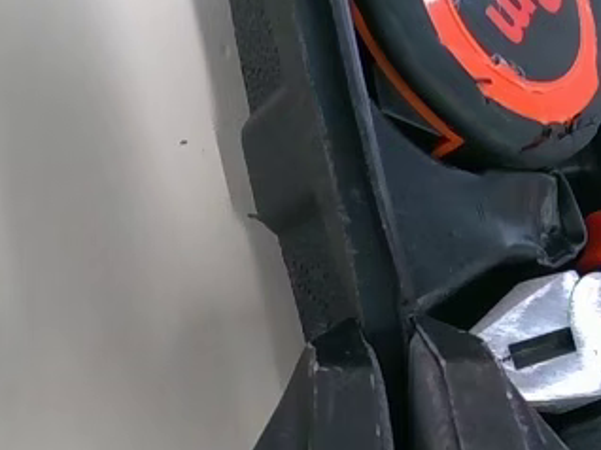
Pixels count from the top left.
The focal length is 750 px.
| lens-to-spot at pixel 337,256 distance (metres) | 0.10 |
| lens-to-orange tape measure at 513,8 distance (metres) | 0.11 |
| lens-to-spot at pixel 286,44 distance (metres) | 0.10 |
| lens-to-spot at pixel 524,413 distance (metres) | 0.07 |
| lens-to-spot at pixel 596,210 distance (metres) | 0.13 |
| lens-to-spot at pixel 208,229 distance (metres) | 0.12 |
